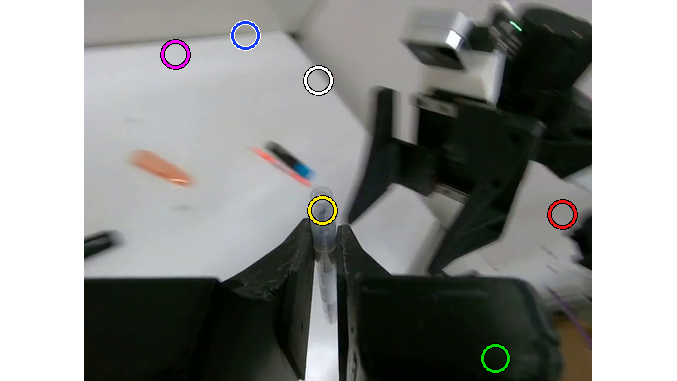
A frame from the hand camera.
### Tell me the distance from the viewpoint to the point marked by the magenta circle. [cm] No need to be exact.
61 centimetres

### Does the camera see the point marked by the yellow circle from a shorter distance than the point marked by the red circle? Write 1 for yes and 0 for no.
1

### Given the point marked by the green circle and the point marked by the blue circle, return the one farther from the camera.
the point marked by the blue circle

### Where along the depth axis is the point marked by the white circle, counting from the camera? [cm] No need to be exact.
86 centimetres

